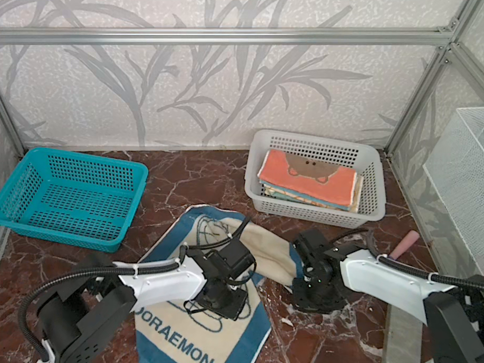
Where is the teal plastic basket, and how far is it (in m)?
(57, 196), 1.130 m
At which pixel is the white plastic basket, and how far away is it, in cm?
(338, 183), 109.4 cm
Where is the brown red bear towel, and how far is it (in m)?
(324, 176), 1.107 m
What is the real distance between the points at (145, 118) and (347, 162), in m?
0.62
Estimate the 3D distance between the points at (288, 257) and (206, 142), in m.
0.50
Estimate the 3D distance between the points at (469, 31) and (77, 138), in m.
1.12
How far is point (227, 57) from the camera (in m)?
1.05
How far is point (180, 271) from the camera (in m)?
0.62
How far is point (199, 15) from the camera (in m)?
0.96
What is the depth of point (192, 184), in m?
1.16
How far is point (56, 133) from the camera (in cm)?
125.1
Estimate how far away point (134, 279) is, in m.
0.53
